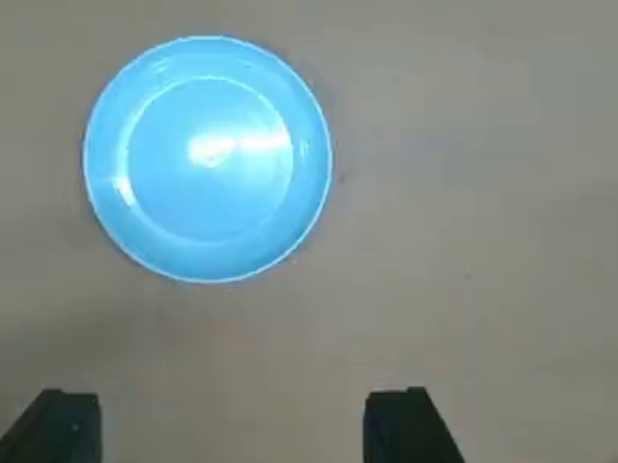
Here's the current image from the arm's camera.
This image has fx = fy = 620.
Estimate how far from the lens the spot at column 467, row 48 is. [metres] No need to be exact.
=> 0.54 meters
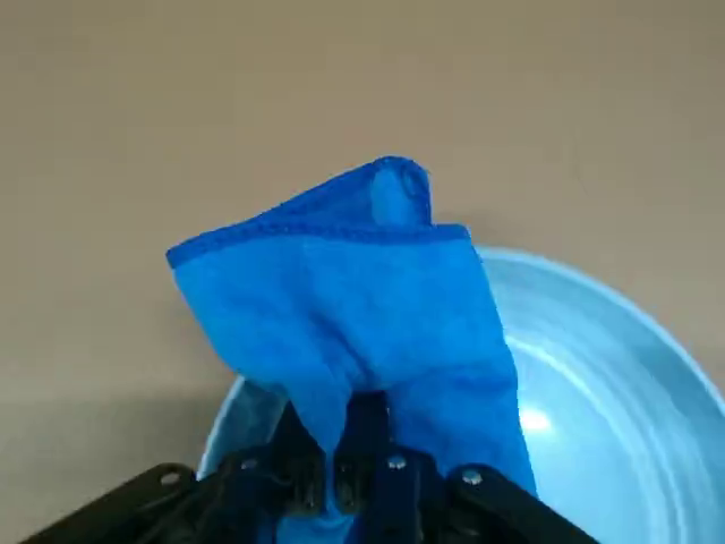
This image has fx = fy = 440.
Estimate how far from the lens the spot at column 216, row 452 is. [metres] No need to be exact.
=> 0.15 meters
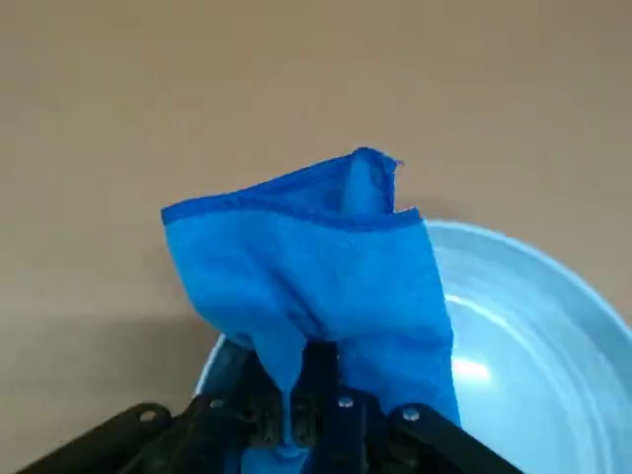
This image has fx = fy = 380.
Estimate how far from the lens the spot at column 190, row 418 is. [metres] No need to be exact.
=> 0.09 meters
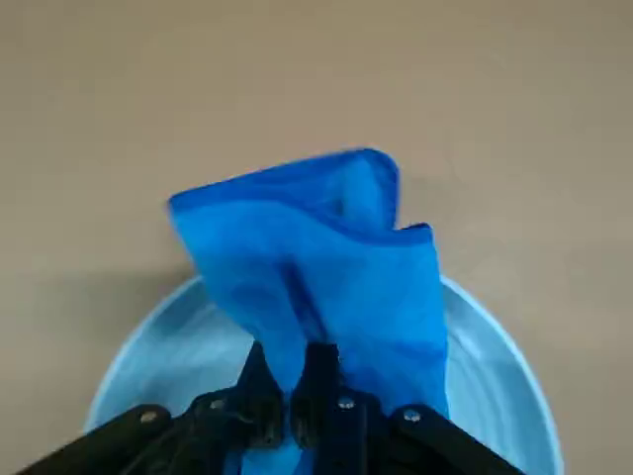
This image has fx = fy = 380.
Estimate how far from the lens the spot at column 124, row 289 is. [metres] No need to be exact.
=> 0.19 meters
